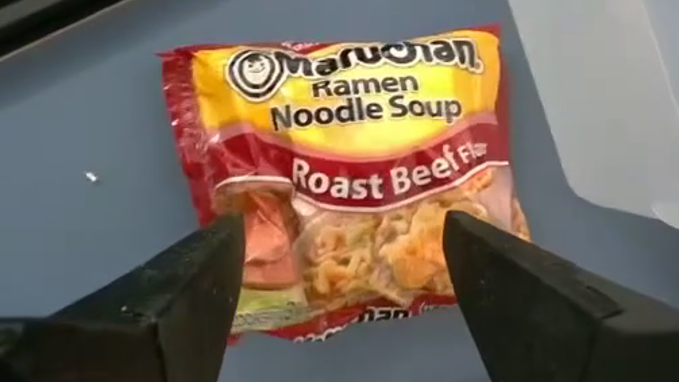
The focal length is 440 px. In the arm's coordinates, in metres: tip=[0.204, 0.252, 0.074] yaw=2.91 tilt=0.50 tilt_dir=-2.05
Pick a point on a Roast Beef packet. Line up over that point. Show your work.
Roast Beef packet: at (343, 177)
Going straight down, the gripper lands at: (324, 225)
Offset right in the image ≈ 0.007 m
Offset up in the image ≈ 0.015 m
Image right, in the arm's axes = (cos(yaw), sin(yaw)) = (cos(2.91), sin(2.91)) = (-0.973, 0.230)
Image up, in the arm's axes = (-sin(yaw), cos(yaw)) = (-0.230, -0.973)
Move = offset right × image right + offset up × image up = 0.007 × (-0.973, 0.230) + 0.015 × (-0.230, -0.973) = (-0.010, -0.013) m
Goal = tip + move = (0.204, 0.252) + (-0.010, -0.013) = (0.194, 0.239) m
Length of the move = √((-0.010)² + (-0.013)²) = 0.016 m
Lined up already (within 0.02 m)? 0.016 < 0.02, so yes
